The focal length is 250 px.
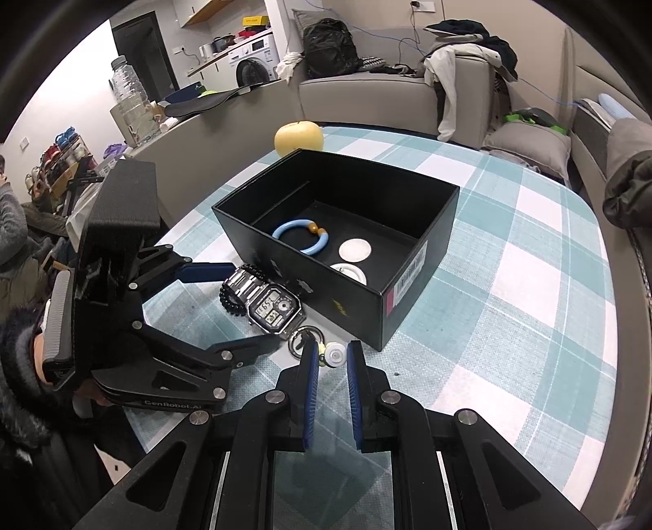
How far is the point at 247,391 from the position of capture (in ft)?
0.555

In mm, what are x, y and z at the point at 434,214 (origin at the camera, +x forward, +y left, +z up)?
(196, -85, 58)

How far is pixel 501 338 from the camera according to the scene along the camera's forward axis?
0.161 m

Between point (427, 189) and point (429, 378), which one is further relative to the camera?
point (427, 189)

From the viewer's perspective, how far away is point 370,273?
215mm

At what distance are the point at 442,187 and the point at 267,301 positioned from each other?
0.164 metres

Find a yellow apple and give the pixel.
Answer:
(298,138)

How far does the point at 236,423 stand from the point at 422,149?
434 millimetres

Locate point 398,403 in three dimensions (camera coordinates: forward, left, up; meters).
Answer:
(0.070, -0.020, -0.038)

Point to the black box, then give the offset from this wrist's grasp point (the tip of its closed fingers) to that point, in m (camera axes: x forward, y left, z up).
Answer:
[346, 293], offset (0.011, -0.006, 0.031)

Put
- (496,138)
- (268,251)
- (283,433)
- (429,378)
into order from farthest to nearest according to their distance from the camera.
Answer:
(496,138) → (268,251) → (429,378) → (283,433)

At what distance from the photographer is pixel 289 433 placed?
0.063 meters

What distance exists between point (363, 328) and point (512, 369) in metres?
0.119

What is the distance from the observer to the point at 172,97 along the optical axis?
930 millimetres

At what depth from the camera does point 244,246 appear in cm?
21.3

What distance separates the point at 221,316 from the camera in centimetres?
21.5

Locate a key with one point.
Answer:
[304,338]

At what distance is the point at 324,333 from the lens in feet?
0.625

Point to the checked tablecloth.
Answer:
(509,285)

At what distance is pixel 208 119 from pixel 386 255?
0.406 metres

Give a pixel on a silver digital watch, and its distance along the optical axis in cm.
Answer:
[271,305], 19.3 cm

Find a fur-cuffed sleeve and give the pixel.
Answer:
(16,359)

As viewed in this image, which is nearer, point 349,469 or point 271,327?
point 349,469
